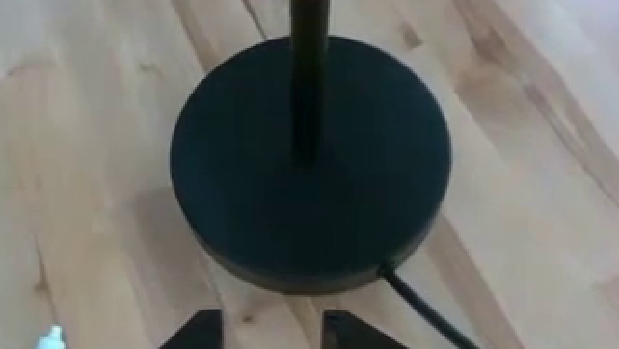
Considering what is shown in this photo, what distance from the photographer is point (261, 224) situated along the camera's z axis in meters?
0.325

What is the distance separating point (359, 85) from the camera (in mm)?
364

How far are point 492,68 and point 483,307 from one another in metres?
0.150

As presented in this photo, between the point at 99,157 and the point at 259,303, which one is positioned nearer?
the point at 259,303

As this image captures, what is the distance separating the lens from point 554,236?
35.1 centimetres

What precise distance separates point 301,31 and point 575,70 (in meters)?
0.214

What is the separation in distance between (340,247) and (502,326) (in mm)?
92

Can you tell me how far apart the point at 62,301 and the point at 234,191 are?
0.376 feet

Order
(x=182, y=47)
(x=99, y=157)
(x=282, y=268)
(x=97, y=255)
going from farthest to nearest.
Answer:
1. (x=182, y=47)
2. (x=99, y=157)
3. (x=97, y=255)
4. (x=282, y=268)

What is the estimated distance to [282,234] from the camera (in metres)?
0.322

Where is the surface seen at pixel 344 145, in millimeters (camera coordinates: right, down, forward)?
(17, -15, 346)

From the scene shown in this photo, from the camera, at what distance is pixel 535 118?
0.386 m

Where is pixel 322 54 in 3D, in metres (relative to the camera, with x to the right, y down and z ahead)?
(0.005, -0.050, 0.276)

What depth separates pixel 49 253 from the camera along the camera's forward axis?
34.5 centimetres

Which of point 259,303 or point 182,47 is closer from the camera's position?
point 259,303

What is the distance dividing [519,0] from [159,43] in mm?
231

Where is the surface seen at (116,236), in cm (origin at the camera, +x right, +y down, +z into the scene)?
(-11.1, 3.5, 35.0)

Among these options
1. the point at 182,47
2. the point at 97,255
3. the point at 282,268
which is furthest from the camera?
the point at 182,47

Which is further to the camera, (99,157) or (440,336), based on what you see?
(99,157)

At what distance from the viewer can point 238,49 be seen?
1.351 ft

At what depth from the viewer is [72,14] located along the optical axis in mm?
427

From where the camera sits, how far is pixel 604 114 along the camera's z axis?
0.387m

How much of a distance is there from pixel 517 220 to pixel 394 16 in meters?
0.154
